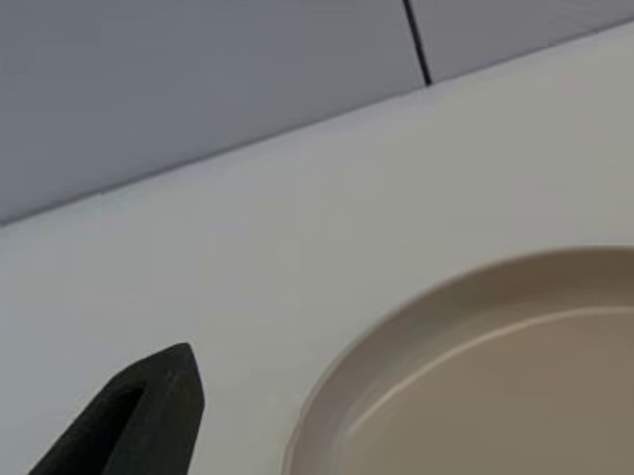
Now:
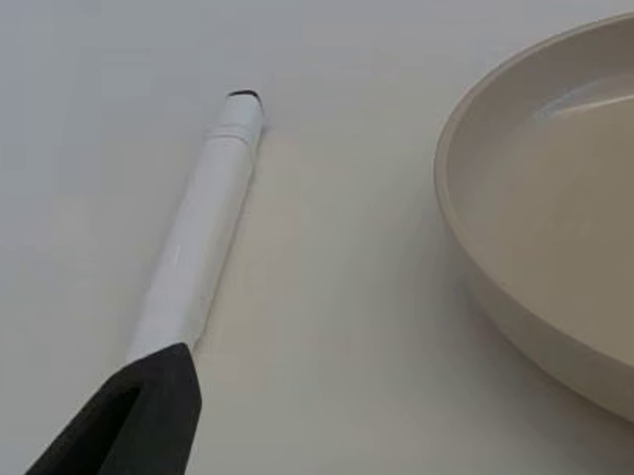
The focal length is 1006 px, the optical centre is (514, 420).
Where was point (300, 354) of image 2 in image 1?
out of view
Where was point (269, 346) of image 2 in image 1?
out of view
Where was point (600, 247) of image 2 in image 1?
out of view
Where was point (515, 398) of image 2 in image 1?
out of view
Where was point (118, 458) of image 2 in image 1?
on the gripper
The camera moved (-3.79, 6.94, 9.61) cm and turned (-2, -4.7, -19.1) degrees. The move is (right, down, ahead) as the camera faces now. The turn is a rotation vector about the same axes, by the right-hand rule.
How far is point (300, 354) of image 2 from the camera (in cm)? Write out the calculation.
In image 1: out of view, so can't triangulate
Depth: about 27.1 cm
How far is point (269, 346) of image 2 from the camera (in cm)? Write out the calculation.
In image 1: out of view, so can't triangulate
Depth: about 27.3 cm
